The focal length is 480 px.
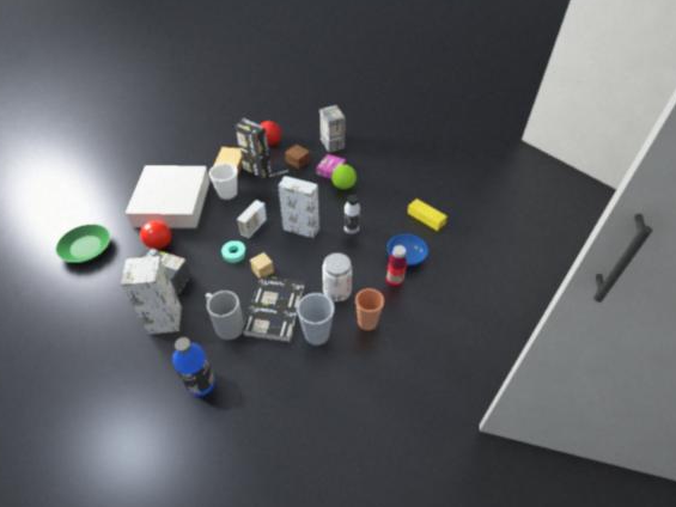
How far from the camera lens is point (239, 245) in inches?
53.62

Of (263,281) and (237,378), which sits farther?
(263,281)

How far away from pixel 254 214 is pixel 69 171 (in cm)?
71.7

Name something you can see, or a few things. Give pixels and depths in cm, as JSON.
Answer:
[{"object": "bowl", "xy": [412, 246], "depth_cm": 137.8}, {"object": "jar", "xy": [336, 276], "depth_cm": 118.2}, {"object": "box", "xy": [329, 165], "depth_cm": 158.6}]

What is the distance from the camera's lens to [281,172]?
159.6cm

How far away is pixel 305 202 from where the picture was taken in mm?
1310

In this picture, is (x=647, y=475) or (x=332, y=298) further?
(x=332, y=298)

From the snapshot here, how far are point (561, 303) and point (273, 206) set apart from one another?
0.990 metres

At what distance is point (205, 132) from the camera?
175.3cm

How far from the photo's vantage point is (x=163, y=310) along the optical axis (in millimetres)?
1126

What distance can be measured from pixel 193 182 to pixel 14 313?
596 mm

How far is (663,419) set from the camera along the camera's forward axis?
82.5 cm

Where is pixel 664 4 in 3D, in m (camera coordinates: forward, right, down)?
(1.208, 0.805, -0.616)

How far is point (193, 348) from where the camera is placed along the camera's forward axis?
99.8 centimetres

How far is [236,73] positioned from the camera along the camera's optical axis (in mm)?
2028

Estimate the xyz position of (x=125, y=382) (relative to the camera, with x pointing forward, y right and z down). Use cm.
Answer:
(110.8, -49.5, 29.8)

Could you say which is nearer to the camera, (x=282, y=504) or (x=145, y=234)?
(x=282, y=504)

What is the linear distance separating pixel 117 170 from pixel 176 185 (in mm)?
295
